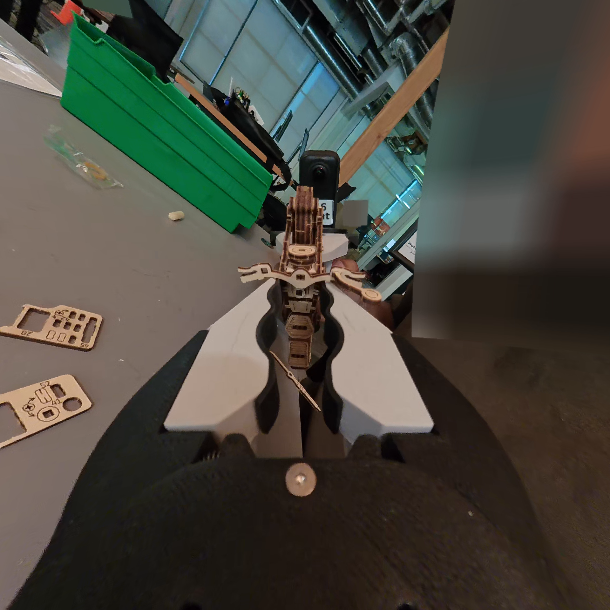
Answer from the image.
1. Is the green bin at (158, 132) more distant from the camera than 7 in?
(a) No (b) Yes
b
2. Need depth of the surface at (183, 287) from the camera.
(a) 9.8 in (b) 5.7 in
a
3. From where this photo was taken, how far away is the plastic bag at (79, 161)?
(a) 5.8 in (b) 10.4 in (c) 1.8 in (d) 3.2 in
b
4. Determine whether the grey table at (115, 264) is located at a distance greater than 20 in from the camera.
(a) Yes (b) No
b
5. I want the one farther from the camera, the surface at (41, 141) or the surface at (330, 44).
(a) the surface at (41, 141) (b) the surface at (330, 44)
b
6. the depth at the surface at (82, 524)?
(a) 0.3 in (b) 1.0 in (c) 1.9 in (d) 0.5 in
c
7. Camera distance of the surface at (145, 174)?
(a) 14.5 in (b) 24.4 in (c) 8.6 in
a
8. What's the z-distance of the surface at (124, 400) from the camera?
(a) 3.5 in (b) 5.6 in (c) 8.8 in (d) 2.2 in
b
